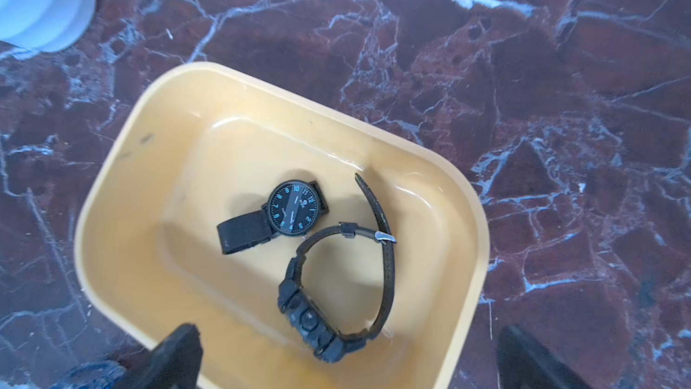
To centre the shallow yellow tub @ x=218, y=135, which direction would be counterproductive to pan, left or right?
Right
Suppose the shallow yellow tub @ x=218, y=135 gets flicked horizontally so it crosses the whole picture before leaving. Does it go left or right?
Right
